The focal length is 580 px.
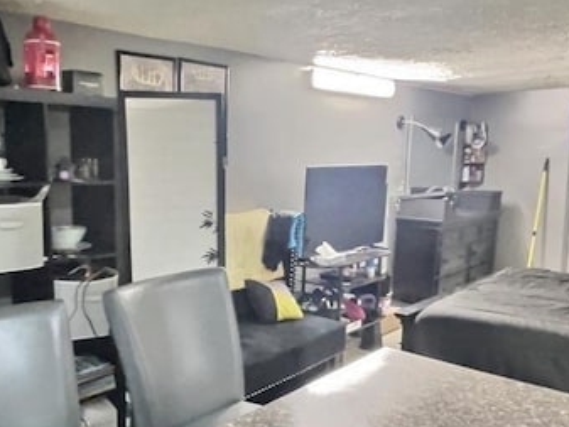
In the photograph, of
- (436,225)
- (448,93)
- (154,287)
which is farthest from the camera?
(448,93)

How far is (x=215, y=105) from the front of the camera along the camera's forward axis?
306 cm

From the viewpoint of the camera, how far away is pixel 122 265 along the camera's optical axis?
2631 millimetres

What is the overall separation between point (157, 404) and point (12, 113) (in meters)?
1.48

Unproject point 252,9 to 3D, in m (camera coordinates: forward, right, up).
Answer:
(2.47, -0.14, 0.84)

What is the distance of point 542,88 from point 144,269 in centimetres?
464

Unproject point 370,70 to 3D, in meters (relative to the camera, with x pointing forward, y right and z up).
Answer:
(4.40, 0.59, 1.02)

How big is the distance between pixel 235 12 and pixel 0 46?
3.17ft

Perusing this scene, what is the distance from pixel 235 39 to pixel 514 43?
1496 millimetres

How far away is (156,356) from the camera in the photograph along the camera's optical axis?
1.64m

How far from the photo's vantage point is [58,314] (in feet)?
4.83

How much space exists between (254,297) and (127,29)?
5.39 ft

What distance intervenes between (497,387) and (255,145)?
2.47m

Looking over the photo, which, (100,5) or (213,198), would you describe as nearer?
(100,5)

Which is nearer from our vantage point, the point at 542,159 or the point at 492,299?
the point at 492,299

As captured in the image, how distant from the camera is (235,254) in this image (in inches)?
141

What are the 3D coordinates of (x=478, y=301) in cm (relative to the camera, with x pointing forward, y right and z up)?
(332, 103, -48)

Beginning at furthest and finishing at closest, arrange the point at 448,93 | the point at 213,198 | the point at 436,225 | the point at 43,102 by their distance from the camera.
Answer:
the point at 448,93, the point at 436,225, the point at 213,198, the point at 43,102

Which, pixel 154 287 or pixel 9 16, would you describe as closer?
pixel 154 287

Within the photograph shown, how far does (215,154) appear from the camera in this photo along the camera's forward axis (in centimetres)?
309

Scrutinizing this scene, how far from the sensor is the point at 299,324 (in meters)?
3.37

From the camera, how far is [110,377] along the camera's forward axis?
8.37 feet

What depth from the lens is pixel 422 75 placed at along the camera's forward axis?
4727mm
